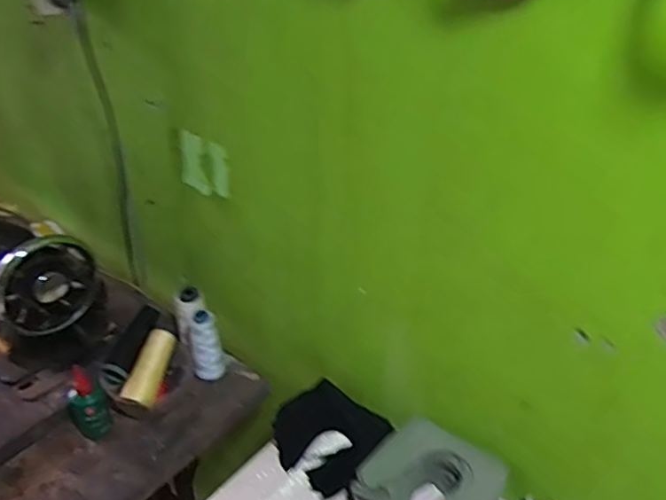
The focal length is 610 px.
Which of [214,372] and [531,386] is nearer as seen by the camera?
[531,386]

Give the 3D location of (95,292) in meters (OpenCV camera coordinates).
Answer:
(-0.343, 0.063, 0.881)

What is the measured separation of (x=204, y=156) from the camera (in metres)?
0.83

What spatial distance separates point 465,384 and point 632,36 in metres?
0.41

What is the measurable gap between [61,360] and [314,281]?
0.41 meters

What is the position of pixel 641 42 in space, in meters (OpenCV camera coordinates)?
(0.212, -0.140, 0.432)

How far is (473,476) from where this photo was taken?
0.71m

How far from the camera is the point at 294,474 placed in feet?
2.50

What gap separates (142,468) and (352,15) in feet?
1.99

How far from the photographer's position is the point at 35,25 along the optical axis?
1047 mm

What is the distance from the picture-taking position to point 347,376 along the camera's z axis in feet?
2.81

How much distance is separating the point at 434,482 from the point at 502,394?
0.17 m

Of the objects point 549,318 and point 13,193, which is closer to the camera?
point 549,318

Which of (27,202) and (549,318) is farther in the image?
(27,202)

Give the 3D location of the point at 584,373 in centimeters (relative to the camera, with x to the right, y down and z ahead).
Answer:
(24.7, 12.3, 58.7)

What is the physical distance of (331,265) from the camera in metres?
0.78

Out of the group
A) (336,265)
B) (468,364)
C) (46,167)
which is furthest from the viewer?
(46,167)

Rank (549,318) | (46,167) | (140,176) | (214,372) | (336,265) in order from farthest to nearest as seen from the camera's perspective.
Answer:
(46,167)
(140,176)
(214,372)
(336,265)
(549,318)

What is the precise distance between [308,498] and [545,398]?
1.035ft

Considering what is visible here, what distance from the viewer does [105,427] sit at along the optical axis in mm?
810

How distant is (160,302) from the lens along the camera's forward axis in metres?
1.15

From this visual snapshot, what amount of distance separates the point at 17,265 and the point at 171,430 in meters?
0.29

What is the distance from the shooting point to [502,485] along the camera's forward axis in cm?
69.1
